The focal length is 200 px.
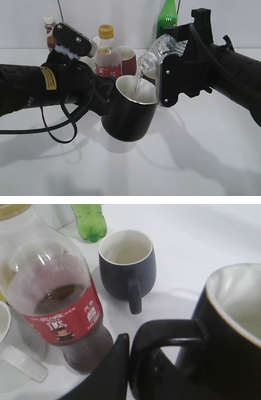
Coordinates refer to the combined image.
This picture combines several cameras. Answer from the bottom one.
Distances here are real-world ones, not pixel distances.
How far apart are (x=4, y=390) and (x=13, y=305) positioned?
0.579ft

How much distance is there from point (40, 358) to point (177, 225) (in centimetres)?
37.0

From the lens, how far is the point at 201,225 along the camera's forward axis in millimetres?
438

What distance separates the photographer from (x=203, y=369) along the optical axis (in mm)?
93

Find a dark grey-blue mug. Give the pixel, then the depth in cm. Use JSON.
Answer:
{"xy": [128, 265], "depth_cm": 25.7}

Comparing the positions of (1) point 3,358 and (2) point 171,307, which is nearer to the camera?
(1) point 3,358

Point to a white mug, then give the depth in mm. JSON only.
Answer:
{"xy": [16, 359], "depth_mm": 208}

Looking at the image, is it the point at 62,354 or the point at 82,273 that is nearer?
the point at 82,273

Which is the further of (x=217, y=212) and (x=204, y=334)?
(x=217, y=212)

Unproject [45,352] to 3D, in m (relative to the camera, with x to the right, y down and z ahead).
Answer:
(-0.119, 0.080, 0.284)

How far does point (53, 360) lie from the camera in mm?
277

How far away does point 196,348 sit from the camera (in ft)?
0.296

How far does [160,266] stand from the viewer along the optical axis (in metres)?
0.374

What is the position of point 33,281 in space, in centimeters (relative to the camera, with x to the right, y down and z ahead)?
(-6.3, -0.9, 13.1)

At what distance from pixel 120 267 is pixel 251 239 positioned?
296mm

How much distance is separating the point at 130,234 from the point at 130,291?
3.79 inches

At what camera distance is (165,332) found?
88 millimetres

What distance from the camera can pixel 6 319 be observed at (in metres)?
0.245

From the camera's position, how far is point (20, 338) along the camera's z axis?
22.3 cm
